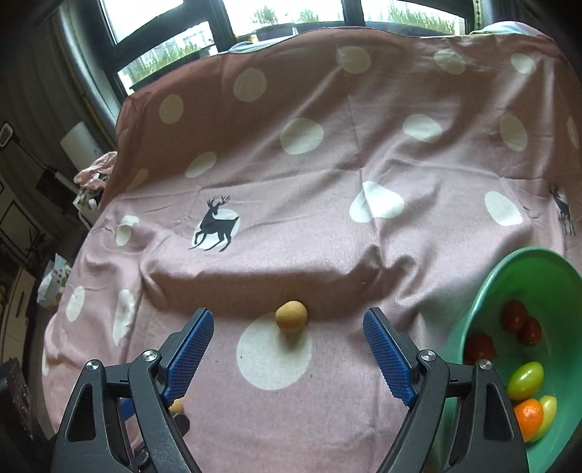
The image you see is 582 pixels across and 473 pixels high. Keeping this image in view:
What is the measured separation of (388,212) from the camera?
199 mm

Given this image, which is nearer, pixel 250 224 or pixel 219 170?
pixel 250 224

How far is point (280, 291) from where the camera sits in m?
0.189

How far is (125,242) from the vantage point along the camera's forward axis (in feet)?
0.984

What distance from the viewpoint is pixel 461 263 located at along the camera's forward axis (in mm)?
159

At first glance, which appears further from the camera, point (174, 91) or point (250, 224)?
point (174, 91)

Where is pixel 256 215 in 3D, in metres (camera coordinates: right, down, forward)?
(-0.041, -0.041, 0.269)

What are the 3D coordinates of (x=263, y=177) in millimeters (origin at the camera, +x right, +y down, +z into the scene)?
(-38, -104, 309)

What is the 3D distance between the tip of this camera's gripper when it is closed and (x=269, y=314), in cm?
7.5

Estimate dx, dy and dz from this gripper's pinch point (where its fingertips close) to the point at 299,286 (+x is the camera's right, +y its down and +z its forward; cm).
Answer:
(0.7, -0.6, 5.4)

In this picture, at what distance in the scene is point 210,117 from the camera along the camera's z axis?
14.42 inches

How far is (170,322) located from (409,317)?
226 mm

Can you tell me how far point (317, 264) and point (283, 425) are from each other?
137mm

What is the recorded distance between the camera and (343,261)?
178mm

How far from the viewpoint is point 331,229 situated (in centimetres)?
22.2

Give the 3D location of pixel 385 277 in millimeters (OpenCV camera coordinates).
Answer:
(74, 22, 164)

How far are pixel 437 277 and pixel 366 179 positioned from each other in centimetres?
14.2

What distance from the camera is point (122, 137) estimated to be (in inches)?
14.89

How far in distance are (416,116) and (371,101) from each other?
0.259ft

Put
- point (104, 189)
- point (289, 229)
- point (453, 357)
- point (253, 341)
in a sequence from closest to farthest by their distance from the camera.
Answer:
point (453, 357) < point (253, 341) < point (289, 229) < point (104, 189)

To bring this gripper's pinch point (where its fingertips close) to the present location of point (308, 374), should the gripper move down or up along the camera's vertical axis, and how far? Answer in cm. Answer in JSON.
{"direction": "down", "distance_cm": 6.4}

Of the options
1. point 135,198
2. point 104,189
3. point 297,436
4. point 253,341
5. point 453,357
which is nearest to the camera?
point 453,357

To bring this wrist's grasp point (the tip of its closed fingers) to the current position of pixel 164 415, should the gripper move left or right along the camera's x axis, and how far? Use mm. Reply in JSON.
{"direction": "left", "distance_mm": 37}

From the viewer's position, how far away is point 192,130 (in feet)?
1.255

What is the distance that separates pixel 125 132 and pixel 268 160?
0.395 meters

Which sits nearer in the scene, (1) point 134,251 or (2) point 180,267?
(2) point 180,267

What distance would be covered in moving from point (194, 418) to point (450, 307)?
9.39 inches
